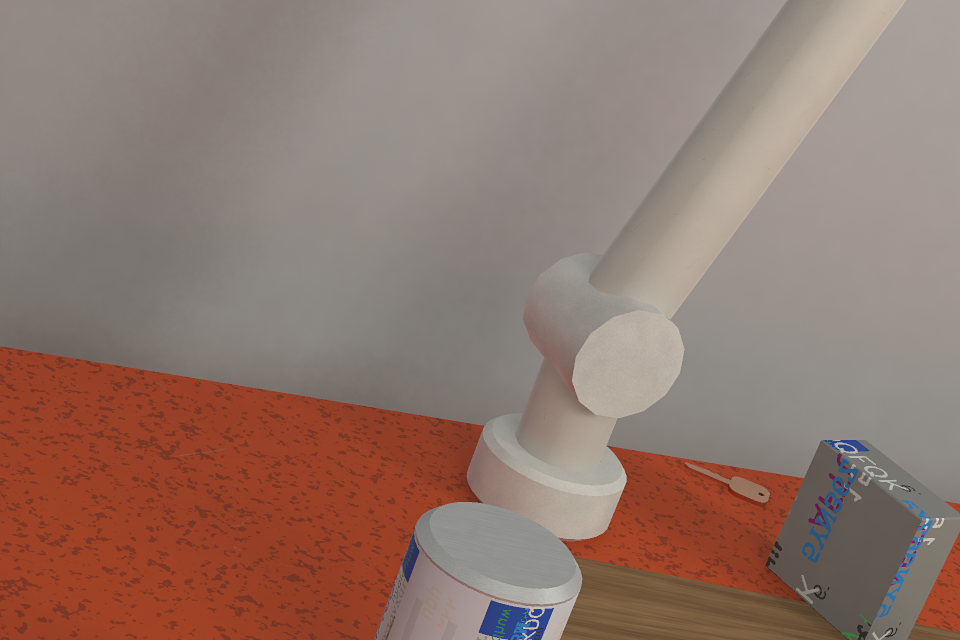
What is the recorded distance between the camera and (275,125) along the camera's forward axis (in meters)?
1.151

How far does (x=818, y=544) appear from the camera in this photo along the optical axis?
1.029 meters

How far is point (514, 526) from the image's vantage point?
2.399 ft

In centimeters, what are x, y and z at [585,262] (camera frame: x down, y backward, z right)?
(-3.0, -100.5, 5.6)

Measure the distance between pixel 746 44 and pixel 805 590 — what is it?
371mm

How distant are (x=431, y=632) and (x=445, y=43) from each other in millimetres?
540

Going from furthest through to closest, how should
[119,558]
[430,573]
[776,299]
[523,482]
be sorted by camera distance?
[776,299]
[523,482]
[119,558]
[430,573]

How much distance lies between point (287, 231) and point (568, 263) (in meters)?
0.246

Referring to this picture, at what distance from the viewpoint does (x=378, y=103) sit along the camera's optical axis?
3.818 ft

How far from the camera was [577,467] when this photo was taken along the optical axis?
1006mm

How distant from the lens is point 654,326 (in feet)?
3.175

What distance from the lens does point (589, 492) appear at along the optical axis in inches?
39.21

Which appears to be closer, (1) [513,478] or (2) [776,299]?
(1) [513,478]

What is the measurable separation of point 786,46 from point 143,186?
1.343ft

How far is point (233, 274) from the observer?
1188 millimetres

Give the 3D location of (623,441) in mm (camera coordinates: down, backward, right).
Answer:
(85, -1333, 100)

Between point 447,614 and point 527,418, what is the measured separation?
1.063 ft

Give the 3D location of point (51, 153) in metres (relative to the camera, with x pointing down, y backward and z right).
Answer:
(-0.098, -1.118, -0.251)

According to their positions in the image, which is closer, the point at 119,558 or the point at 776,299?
the point at 119,558

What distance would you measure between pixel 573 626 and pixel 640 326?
0.507 ft

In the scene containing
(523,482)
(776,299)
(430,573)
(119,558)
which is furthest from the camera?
(776,299)

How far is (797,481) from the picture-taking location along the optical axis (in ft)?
3.893
